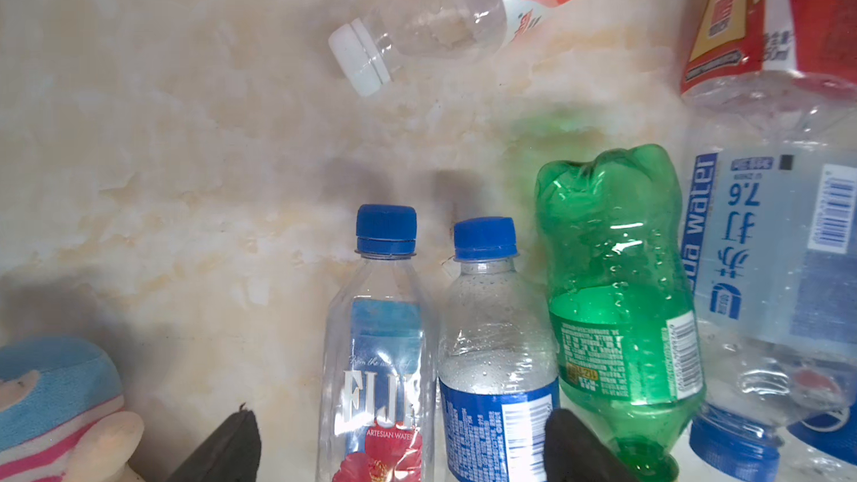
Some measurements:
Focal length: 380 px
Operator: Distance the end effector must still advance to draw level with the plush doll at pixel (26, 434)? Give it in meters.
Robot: 0.050 m.
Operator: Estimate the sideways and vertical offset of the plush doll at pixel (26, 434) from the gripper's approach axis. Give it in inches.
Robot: Left 6.5 in and down 2.7 in.
